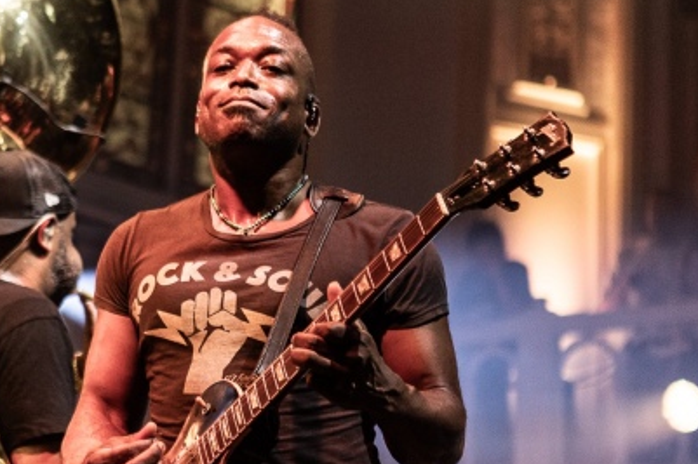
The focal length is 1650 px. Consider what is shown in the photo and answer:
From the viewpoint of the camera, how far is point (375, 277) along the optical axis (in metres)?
2.34

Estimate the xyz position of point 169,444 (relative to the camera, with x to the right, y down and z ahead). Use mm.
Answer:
(-279, 330, 2542)

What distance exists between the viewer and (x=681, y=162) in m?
9.52

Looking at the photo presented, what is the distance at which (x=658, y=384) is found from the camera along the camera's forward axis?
27.1 feet

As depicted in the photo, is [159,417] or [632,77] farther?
[632,77]

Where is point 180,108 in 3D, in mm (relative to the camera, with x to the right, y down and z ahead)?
(-988, -723, 9621)

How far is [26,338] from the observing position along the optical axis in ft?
10.9

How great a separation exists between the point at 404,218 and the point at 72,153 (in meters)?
1.92

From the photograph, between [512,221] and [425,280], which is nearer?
[425,280]

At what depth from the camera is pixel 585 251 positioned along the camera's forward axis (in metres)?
9.07

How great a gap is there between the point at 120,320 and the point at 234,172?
0.31m

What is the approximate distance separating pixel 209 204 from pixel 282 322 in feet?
1.20

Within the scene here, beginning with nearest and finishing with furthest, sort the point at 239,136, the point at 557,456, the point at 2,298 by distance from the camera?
1. the point at 239,136
2. the point at 2,298
3. the point at 557,456

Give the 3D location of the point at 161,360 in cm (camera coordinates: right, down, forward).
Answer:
(-30, 21, 262)

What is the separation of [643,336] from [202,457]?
249 inches

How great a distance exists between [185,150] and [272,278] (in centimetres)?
710

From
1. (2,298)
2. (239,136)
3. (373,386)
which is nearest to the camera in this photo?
(373,386)

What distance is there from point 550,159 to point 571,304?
6.70m

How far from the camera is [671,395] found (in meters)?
8.26

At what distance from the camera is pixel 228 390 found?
96.2 inches

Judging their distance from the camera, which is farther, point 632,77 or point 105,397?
point 632,77

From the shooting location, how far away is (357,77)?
9182mm

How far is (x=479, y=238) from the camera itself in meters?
8.91
